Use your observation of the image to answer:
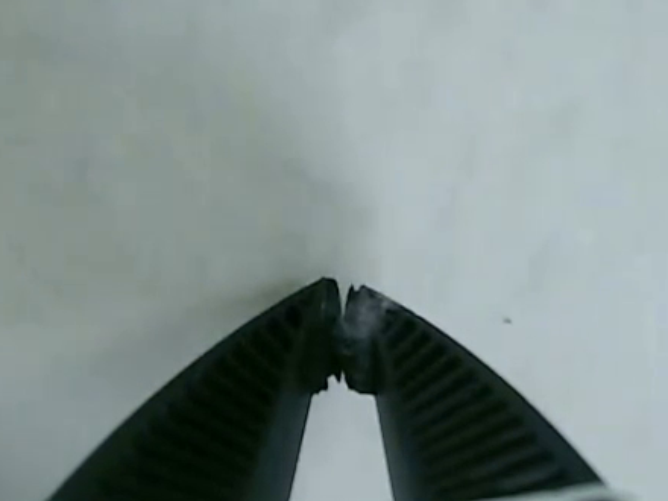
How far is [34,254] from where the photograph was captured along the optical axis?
0.425ft

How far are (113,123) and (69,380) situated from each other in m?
0.050

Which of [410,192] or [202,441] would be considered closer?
[202,441]

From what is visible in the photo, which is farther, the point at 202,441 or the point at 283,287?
the point at 283,287

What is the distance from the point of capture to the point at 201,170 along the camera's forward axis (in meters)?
0.129

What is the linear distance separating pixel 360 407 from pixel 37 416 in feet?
0.206

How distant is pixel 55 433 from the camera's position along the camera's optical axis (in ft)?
0.456

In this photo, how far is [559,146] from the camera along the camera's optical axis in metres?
0.135

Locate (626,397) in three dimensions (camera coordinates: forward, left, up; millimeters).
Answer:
(152, -65, -33)

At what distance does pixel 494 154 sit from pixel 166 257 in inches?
2.62

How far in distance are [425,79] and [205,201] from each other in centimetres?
4.7

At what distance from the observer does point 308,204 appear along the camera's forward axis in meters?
0.133

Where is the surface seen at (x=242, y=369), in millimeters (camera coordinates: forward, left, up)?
(108, 14, -18)

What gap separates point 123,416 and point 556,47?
0.364 ft

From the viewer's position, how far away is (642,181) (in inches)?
5.47

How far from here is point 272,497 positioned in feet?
0.323

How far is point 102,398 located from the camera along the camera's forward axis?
138mm

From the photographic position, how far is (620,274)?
0.144 meters

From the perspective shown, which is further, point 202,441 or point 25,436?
point 25,436

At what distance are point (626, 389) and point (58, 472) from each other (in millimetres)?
120

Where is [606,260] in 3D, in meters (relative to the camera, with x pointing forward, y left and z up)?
(0.143, -0.057, -0.002)
